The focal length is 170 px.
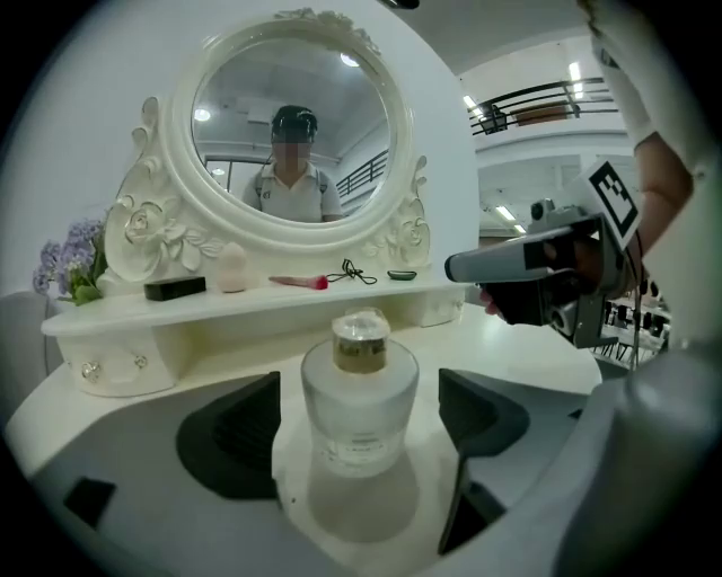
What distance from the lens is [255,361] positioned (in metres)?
0.184

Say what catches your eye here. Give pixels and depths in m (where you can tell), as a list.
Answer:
- oval mirror [295, 125]
- raised shelf [225, 309]: 0.129 m

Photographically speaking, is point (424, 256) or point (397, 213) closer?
point (397, 213)

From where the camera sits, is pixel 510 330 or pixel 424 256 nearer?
pixel 510 330

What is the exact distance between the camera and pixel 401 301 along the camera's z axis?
0.343m

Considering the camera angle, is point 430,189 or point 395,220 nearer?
point 395,220

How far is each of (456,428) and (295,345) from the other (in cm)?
21.9

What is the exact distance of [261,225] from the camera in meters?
0.217

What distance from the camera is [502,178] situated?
2163mm

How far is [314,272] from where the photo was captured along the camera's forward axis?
281mm

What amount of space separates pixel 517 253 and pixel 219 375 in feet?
0.982

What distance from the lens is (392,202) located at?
343 mm

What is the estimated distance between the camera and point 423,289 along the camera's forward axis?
26.4cm

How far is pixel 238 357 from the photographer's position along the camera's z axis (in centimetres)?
18.3

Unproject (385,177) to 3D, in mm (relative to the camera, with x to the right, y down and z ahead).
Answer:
(54, -265, 359)

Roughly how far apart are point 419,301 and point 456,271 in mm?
185

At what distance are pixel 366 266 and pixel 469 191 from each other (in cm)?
65.6

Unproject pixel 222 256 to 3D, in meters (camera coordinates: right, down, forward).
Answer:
(-0.157, -0.037, 0.159)
